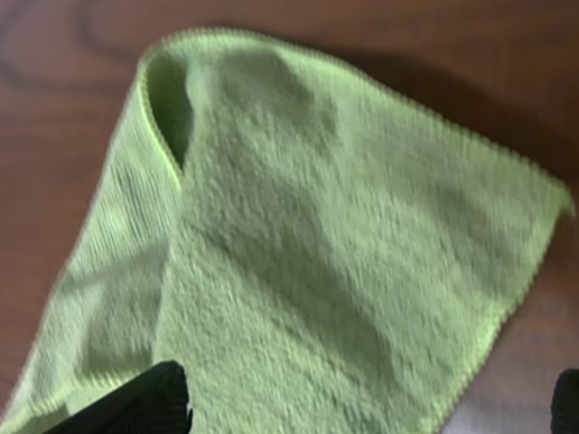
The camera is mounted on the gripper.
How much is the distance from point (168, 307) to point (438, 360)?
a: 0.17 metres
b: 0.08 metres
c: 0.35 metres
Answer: b
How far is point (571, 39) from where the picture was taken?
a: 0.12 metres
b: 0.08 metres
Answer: a
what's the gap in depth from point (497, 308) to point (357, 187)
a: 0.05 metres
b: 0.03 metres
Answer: b
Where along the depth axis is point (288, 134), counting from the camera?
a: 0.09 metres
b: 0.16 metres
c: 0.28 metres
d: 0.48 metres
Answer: b
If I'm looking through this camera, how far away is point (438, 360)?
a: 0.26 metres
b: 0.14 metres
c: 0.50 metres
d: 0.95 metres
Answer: b
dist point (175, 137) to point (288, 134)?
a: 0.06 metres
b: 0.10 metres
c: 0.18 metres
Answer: a
